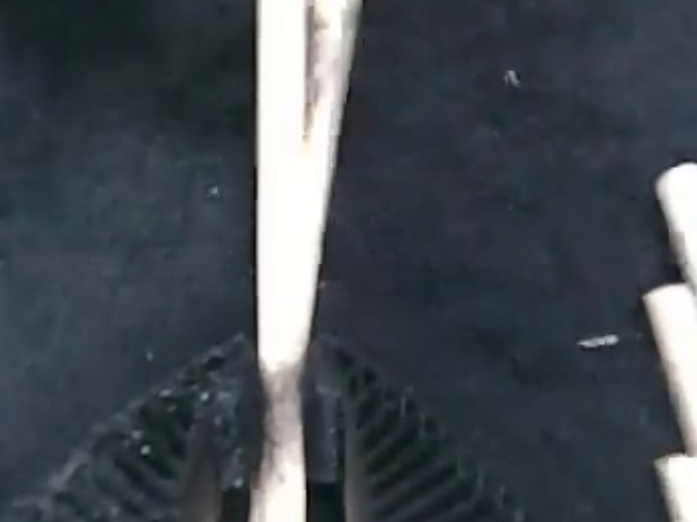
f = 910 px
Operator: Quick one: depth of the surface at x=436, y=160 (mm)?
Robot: Roughly 124mm from the viewpoint.
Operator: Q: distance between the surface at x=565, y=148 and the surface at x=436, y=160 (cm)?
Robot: 1.7cm or so.
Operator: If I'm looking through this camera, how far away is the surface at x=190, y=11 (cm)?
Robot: It's about 12.4cm away.
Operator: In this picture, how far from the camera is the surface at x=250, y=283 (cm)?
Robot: That's 12.7cm.
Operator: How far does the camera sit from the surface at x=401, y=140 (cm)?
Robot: Depth: 12.4cm.
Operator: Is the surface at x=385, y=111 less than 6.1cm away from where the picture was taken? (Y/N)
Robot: N.
